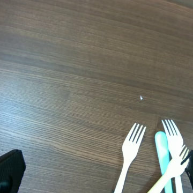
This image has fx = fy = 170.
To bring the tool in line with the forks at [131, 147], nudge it right.
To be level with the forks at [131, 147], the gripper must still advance 150mm.
